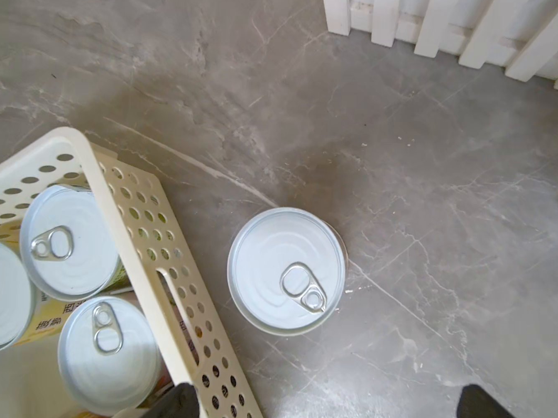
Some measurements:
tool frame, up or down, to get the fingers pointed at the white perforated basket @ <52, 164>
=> up
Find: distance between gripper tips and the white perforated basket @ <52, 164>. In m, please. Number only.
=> 0.225
